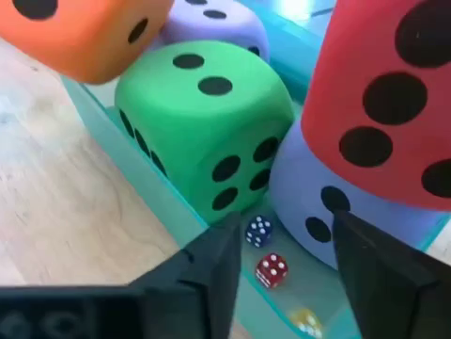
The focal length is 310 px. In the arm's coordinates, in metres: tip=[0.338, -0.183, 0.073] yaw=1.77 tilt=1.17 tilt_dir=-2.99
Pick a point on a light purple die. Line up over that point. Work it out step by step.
Light purple die: at (317, 203)
Where the gripper would land: (261, 308)
Gap right in the image: about 0.023 m
Gap up in the image: about 0.034 m
Image right, in the arm's axes = (cos(yaw), sin(yaw)) = (cos(1.77), sin(1.77)) = (-0.198, 0.980)
Image up, in the arm's axes = (-sin(yaw), cos(yaw)) = (-0.980, -0.198)
Move = gap right * image right + gap up * image up = 0.023 * (-0.198, 0.980) + 0.034 * (-0.980, -0.198) = (-0.038, 0.016) m
New position = tip + move = (0.338, -0.183) + (-0.038, 0.016) = (0.300, -0.167) m
Distance to move = sqrt((-0.038)^2 + 0.016^2) = 0.041 m
Lined up before the move (within 0.02 m)? 0.041 >= 0.02, so no
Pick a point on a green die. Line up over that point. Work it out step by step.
Green die: at (205, 119)
Where the gripper would land: (261, 308)
Gap right in the image: about -0.034 m
Gap up in the image: about 0.047 m
Image right, in the arm's axes = (cos(yaw), sin(yaw)) = (cos(1.77), sin(1.77)) = (-0.198, 0.980)
Image up, in the arm's axes = (-sin(yaw), cos(yaw)) = (-0.980, -0.198)
Move = gap right * image right + gap up * image up = -0.034 * (-0.198, 0.980) + 0.047 * (-0.980, -0.198) = (-0.039, -0.043) m
New position = tip + move = (0.338, -0.183) + (-0.039, -0.043) = (0.299, -0.226) m
Distance to move = sqrt((-0.039)^2 + (-0.043)^2) = 0.058 m
Lined up before the move (within 0.02 m)? 0.058 >= 0.02, so no
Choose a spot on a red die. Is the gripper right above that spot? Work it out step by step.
Red die: at (443, 94)
Where the gripper would land: (261, 308)
Gap right in the image: about 0.036 m
Gap up in the image: about 0.008 m
Image right, in the arm's axes = (cos(yaw), sin(yaw)) = (cos(1.77), sin(1.77)) = (-0.198, 0.980)
Image up, in the arm's axes = (-sin(yaw), cos(yaw)) = (-0.980, -0.198)
Move = gap right * image right + gap up * image up = 0.036 * (-0.198, 0.980) + 0.008 * (-0.980, -0.198) = (-0.015, 0.034) m
New position = tip + move = (0.338, -0.183) + (-0.015, 0.034) = (0.323, -0.149) m
Distance to move = sqrt((-0.015)^2 + 0.034^2) = 0.037 m
Lined up (within 0.02 m)? 0.037 >= 0.02, so no
